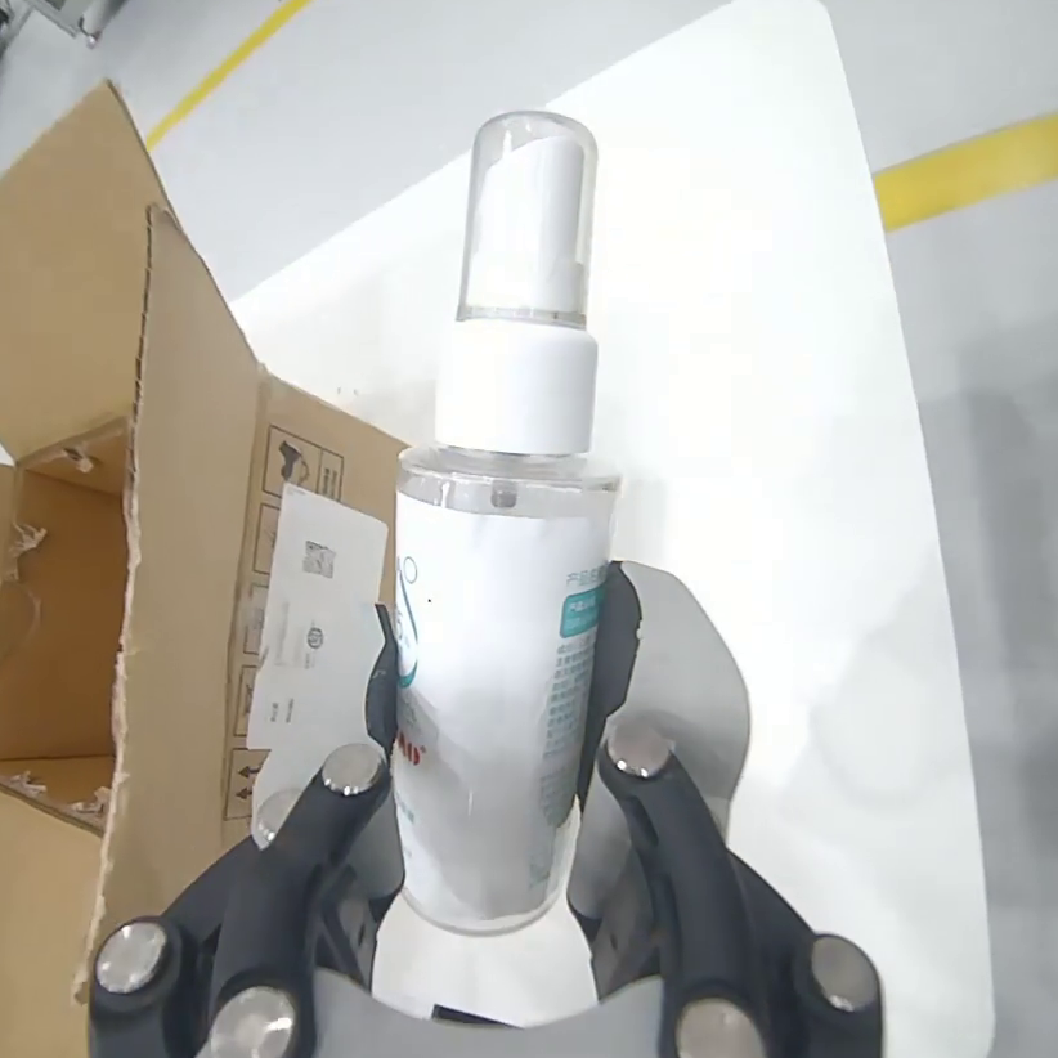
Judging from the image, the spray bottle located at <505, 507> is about 5.7 in long.
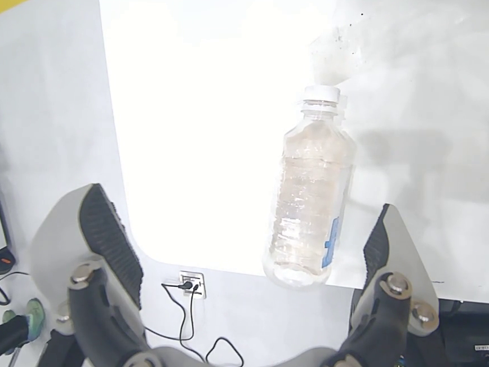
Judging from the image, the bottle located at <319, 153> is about 7.3 in long.
